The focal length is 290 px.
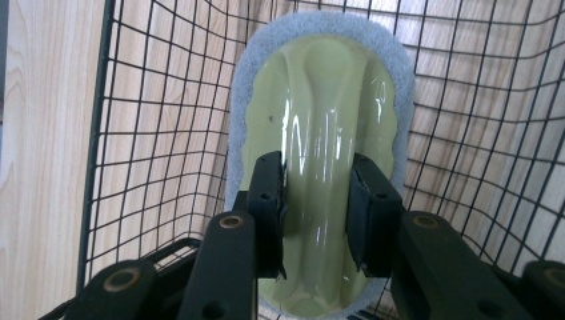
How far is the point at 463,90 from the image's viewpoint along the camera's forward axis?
5.11 inches

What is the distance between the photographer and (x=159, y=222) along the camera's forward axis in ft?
0.64

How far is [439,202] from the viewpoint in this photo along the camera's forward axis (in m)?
0.14

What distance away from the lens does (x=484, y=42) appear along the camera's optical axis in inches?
4.93

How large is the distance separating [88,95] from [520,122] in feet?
0.87

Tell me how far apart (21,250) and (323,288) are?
31.6 cm

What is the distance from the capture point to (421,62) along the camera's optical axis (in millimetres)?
135

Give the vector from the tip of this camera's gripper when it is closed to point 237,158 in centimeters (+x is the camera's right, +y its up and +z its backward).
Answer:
(-2.7, 0.8, -0.2)

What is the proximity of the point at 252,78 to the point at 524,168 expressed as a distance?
4.87 inches

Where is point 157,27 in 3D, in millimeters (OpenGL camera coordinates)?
(-80, 85, -184)

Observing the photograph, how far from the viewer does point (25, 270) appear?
0.27 metres

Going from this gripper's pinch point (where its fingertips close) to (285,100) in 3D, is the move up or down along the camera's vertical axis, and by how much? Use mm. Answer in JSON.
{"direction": "up", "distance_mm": 26}

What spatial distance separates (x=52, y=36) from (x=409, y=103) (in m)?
0.27

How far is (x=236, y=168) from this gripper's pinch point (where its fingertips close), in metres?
0.03

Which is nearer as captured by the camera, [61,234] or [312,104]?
[312,104]

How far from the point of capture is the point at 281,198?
0.08m

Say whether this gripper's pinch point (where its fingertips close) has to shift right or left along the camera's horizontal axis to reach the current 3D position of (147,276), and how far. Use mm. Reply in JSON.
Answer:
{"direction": "left", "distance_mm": 36}

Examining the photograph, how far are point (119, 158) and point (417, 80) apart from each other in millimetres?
202

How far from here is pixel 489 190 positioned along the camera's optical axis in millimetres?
131

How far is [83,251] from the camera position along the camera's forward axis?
0.361 ft

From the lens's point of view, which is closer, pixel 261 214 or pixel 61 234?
pixel 261 214

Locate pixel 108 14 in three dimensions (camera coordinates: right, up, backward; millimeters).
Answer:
(-57, 48, -94)

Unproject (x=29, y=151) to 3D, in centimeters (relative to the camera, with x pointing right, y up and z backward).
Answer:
(-21.9, 0.8, -24.8)

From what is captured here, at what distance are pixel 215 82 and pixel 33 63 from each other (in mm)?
176

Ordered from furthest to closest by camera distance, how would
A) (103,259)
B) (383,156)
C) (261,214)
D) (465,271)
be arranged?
(103,259)
(383,156)
(261,214)
(465,271)

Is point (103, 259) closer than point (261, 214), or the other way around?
point (261, 214)

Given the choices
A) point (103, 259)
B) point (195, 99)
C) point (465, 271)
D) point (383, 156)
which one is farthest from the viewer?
point (103, 259)
